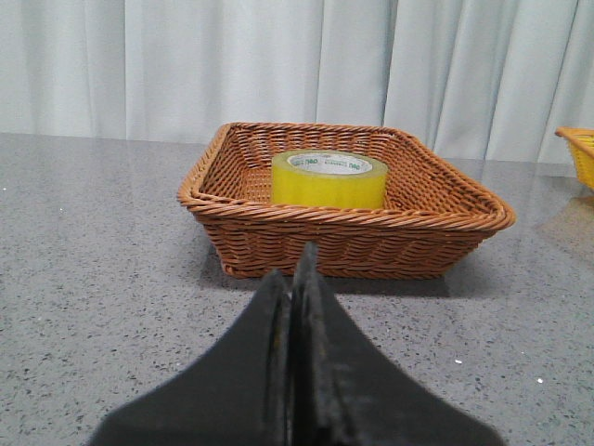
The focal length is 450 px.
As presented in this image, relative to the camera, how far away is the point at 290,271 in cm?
33.6

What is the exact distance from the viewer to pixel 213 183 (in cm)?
39.2

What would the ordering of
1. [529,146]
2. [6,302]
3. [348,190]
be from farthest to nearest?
[529,146] → [348,190] → [6,302]

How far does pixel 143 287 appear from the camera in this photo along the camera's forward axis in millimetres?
321

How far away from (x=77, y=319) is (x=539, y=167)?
728 millimetres

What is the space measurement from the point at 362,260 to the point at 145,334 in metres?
0.155

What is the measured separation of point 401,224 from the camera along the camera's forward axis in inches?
11.64

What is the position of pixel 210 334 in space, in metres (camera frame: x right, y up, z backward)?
(-0.053, -0.079, -0.275)

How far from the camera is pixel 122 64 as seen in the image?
0.725 m

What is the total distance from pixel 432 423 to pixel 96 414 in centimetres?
20.3

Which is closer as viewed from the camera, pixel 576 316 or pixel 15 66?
pixel 576 316

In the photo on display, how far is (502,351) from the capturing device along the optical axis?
27.6 centimetres

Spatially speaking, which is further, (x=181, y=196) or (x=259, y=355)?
(x=181, y=196)

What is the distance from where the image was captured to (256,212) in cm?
28.9

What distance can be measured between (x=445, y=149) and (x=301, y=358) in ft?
2.520

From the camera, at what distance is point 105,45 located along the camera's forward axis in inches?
28.07

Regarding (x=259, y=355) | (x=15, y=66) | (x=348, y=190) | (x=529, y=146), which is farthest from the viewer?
(x=529, y=146)

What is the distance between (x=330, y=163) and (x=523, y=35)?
1.576 feet

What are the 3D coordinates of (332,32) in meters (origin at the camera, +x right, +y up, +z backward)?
(0.055, 0.266, -0.718)

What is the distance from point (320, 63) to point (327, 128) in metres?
0.179

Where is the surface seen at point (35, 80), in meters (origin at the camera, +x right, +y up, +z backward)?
(-0.419, 0.195, -0.733)

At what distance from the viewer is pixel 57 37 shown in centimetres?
71.0

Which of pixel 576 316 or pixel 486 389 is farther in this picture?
pixel 576 316
